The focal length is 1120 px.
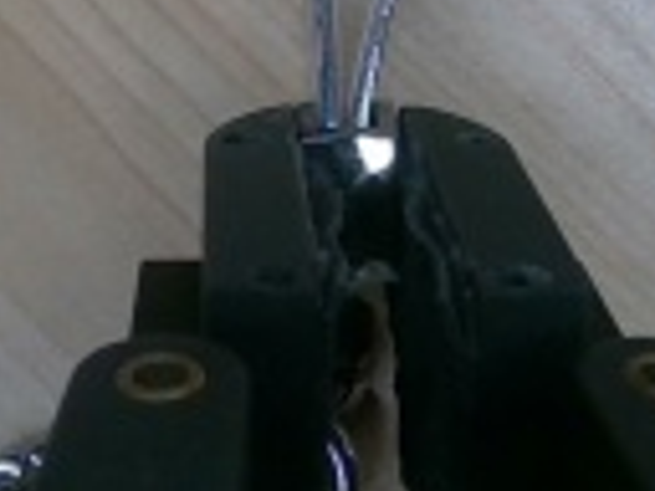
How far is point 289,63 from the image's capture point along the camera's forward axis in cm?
11.4

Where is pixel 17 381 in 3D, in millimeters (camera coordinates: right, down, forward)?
(-33, 15, 120)

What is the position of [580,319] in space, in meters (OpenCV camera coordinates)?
(0.017, 0.005, 0.076)

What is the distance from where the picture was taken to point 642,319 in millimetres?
112

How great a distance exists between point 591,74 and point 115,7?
49 millimetres

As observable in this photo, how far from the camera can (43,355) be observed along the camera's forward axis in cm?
11.9

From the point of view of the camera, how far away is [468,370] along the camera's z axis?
7.7 centimetres

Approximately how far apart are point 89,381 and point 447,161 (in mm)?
33

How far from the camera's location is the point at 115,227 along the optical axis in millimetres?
117

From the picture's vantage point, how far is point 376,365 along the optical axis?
9.6cm

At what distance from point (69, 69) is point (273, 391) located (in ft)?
0.176

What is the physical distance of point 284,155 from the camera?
0.089 metres

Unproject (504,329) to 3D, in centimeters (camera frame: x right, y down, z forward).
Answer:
(1.2, 0.5, 7.6)

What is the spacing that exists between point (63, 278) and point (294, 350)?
49mm

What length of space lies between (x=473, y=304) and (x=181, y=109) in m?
0.050

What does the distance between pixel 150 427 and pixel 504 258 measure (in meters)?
0.027

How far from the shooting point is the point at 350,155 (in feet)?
0.304

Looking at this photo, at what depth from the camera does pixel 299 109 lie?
0.357 ft
